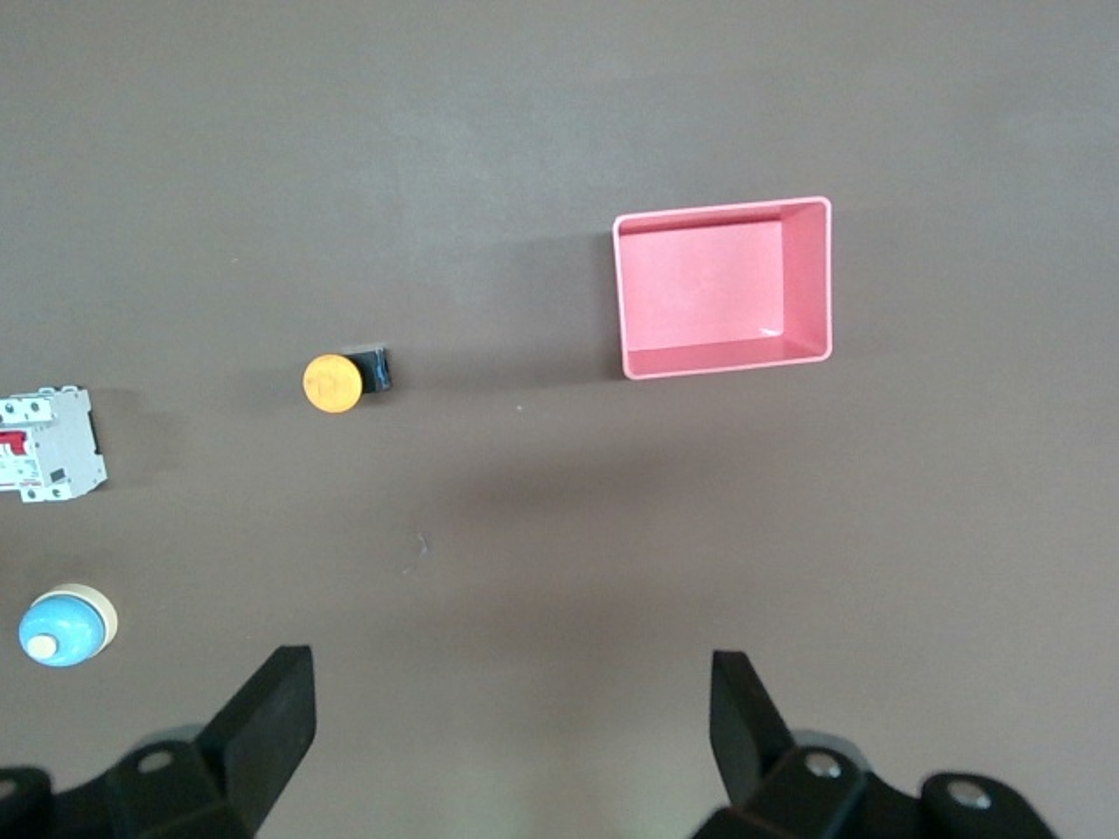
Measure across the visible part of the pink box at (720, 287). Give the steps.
Real size ≈ 15.0 cm
Edges: (618, 297), (829, 278)
Apparent size = √((829 − 618)² + (297 − 278)²) = 212 px
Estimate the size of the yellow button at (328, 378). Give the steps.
Real size ≈ 3.8 cm
Edges: (312, 362), (354, 404)
Apparent size = √((354 − 312)² + (404 − 362)²) = 59 px
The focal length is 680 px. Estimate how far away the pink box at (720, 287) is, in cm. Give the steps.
Depth = focal length × real size ÷ apparent size = 680 × 15.0 ÷ 212 = 48.1 cm
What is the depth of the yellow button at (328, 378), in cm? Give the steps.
Depth = focal length × real size ÷ apparent size = 680 × 3.8 ÷ 59 = 43.8 cm
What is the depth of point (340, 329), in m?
0.514
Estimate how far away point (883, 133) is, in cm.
49.8
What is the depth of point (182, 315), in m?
0.506
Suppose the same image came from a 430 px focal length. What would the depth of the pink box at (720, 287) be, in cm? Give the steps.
Depth = focal length × real size ÷ apparent size = 430 × 15.0 ÷ 212 = 30.4 cm
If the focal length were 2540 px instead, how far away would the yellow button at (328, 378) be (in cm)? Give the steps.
Depth = focal length × real size ÷ apparent size = 2540 × 3.8 ÷ 59 = 163.6 cm
